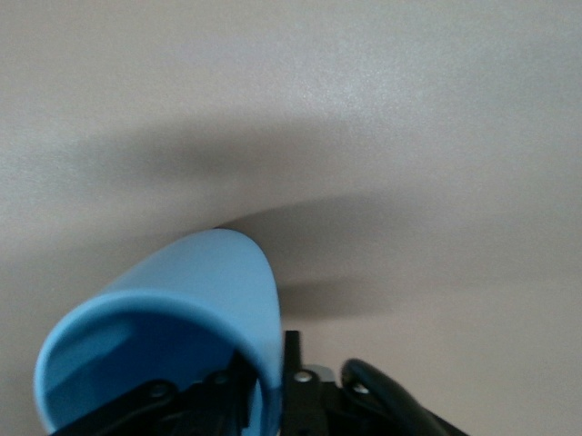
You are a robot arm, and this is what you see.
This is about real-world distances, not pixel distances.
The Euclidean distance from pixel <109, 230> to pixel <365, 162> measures 0.160 m.
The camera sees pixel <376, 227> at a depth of 0.214 m.
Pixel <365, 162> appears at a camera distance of 0.204 m.
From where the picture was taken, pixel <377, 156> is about 0.203 m away.
